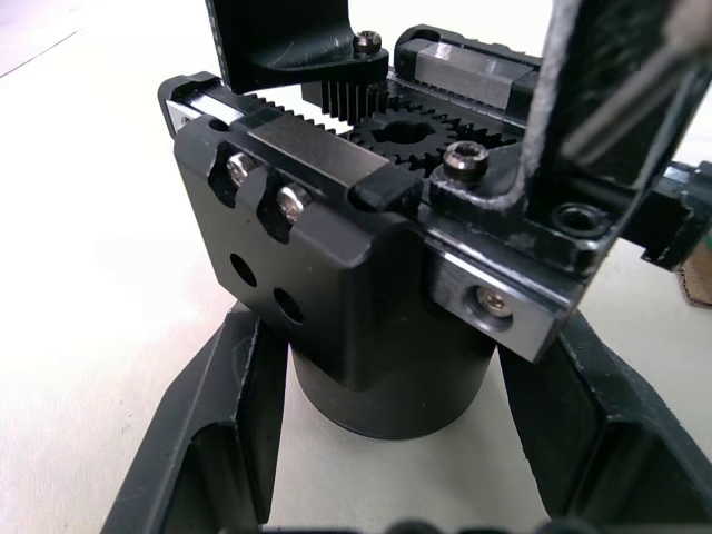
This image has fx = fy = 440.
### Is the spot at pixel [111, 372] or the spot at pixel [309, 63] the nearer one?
the spot at pixel [309, 63]

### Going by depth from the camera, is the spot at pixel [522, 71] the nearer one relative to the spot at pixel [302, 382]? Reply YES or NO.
YES

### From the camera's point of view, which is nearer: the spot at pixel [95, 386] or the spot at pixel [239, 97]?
the spot at pixel [239, 97]

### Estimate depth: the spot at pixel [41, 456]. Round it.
9 cm

